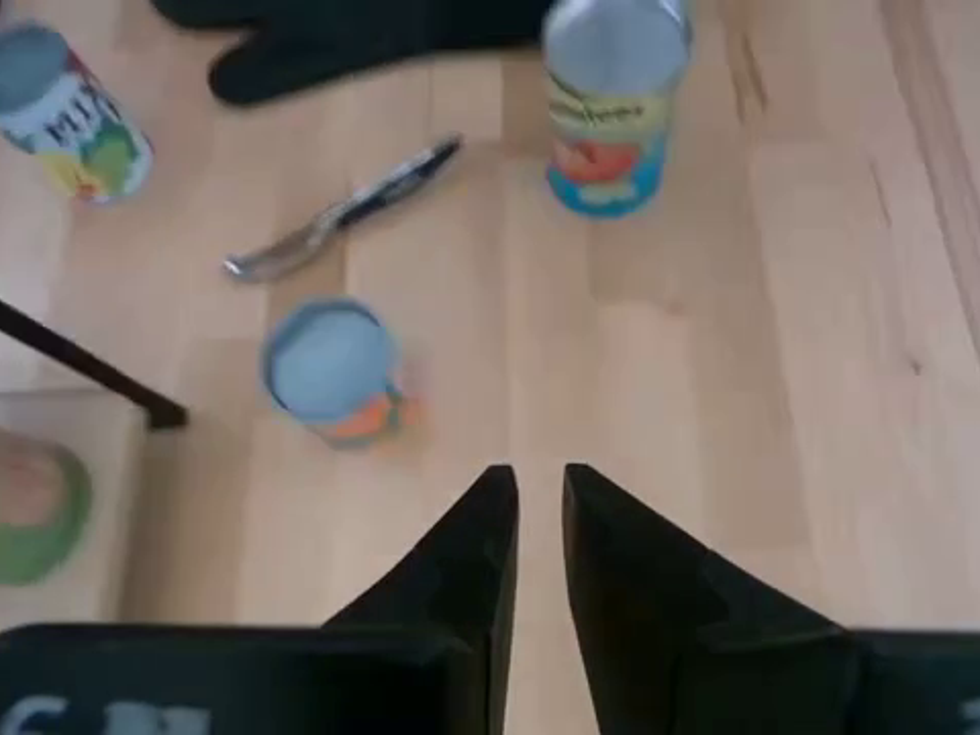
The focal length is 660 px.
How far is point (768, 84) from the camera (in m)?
0.399
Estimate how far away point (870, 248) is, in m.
0.355
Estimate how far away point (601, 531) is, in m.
0.081
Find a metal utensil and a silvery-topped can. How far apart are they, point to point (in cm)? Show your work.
Metal utensil: at (274, 262), depth ~ 38.7 cm
Silvery-topped can: at (25, 82), depth ~ 35.9 cm
Offset in the image plane ~ 16.0 cm
Depth offset = 38.7 - 35.9 = 2.8 cm
Distance = sqrt(offset in the image plane**2 + depth offset**2) = sqrt(16.0**2 + 2.8**2) = 16.2 cm
